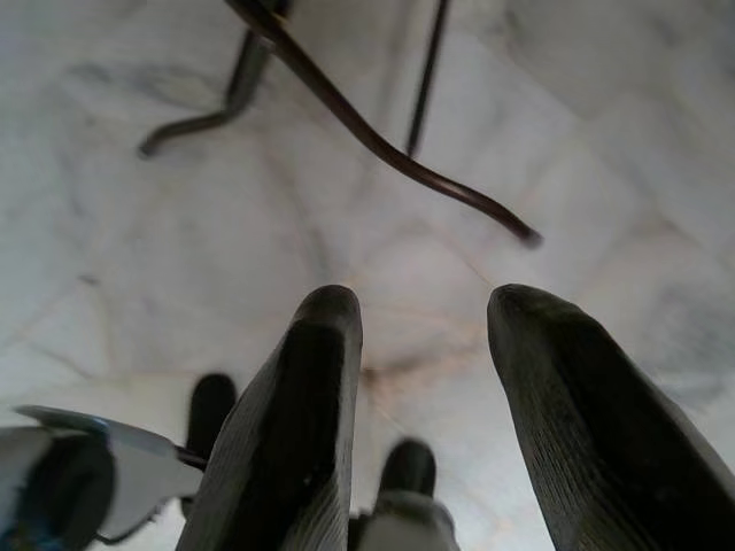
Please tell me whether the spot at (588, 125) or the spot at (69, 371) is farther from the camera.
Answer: The spot at (588, 125).
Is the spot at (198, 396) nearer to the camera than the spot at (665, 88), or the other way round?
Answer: The spot at (198, 396).
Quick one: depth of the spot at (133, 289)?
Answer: 0.73 m.
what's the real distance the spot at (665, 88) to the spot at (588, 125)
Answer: 0.18 m.
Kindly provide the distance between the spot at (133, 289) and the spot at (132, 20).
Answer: 0.54 m.
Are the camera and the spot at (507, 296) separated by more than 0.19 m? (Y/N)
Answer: N.
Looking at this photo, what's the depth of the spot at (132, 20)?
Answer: 0.88 m.
